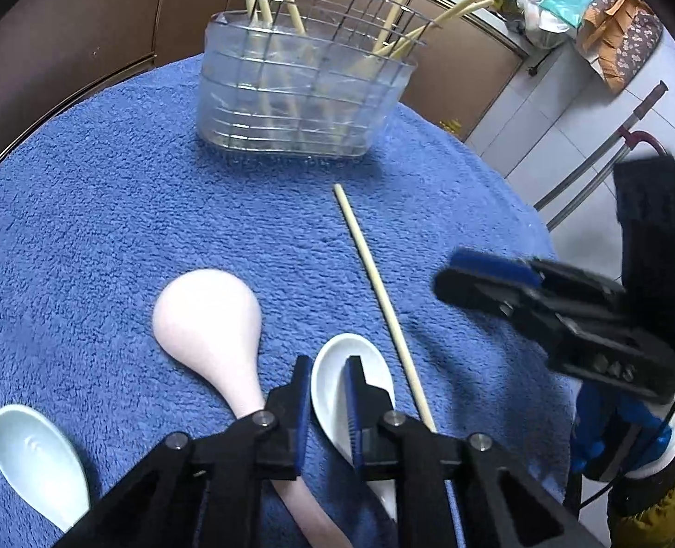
Tell me the distance from the camera to the utensil holder @ (302, 93). In inches, please. Format: JSON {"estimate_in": 5.7}
Which is the more faraway one, the point at (260, 344) or the loose chopstick @ (380, 297)? Format: JSON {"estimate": "loose chopstick @ (380, 297)"}
Is the towel @ (102, 200) out past 10 inches from the camera? Format: JSON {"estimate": false}
Which is the closer of the two, the point at (399, 212) or the point at (333, 58)? Format: JSON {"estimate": "point at (333, 58)"}
I'm checking: the point at (261, 112) further than 10 inches from the camera? Format: JSON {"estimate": false}
Are the camera and the point at (562, 286) separated by more than 10 inches? Format: JSON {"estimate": false}
please estimate depth for the point at (507, 243)
In inches, please. Format: JSON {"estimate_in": 10.2}
Need depth of the point at (206, 396) from the camera. In inches, please. Format: JSON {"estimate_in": 3.9}
